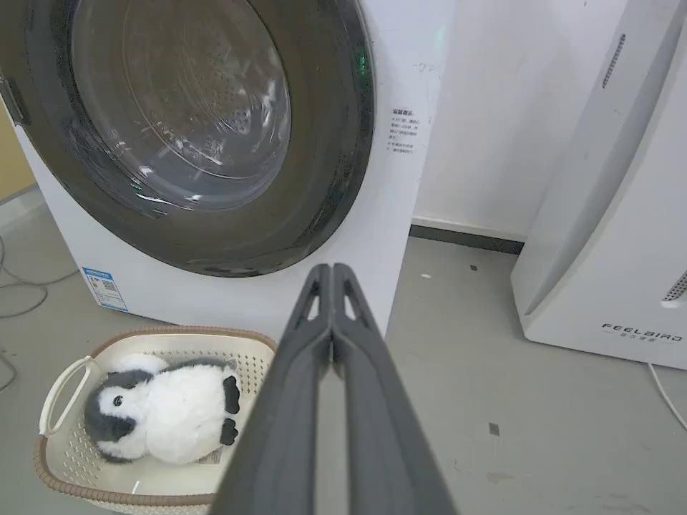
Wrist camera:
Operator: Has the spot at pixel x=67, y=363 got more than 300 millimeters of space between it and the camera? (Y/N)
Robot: Y.
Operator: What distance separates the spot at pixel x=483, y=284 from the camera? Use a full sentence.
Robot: The camera sees the spot at pixel x=483, y=284 at a depth of 910 millimeters.
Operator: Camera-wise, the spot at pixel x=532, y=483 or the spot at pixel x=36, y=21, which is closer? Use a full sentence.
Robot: Of the spot at pixel x=532, y=483 and the spot at pixel x=36, y=21, the one in front from the camera's view is the spot at pixel x=36, y=21.
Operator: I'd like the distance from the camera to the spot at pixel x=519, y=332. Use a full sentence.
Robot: Relative to the camera, the spot at pixel x=519, y=332 sits at a depth of 793 millimeters.
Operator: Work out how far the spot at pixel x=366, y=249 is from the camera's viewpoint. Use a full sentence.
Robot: The photo places the spot at pixel x=366, y=249 at a depth of 485 millimeters.
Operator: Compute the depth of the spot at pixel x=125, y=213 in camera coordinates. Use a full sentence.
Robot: From where the picture was taken, the spot at pixel x=125, y=213 is about 507 millimeters away.
